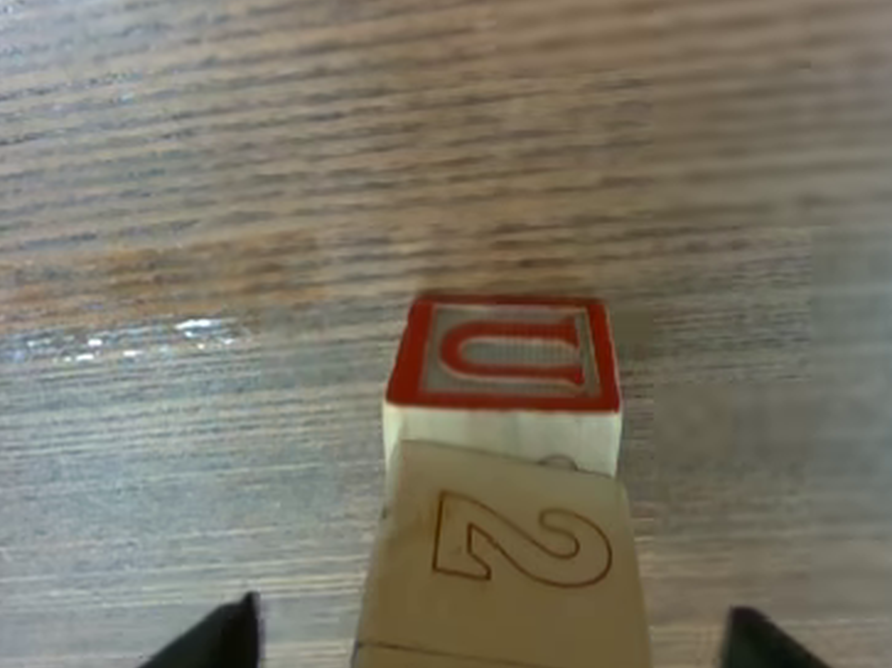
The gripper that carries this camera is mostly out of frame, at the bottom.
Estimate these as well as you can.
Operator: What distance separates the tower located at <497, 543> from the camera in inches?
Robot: 3.5 inches
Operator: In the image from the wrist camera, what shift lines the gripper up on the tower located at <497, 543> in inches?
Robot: 0.0 inches right, then 0.6 inches up
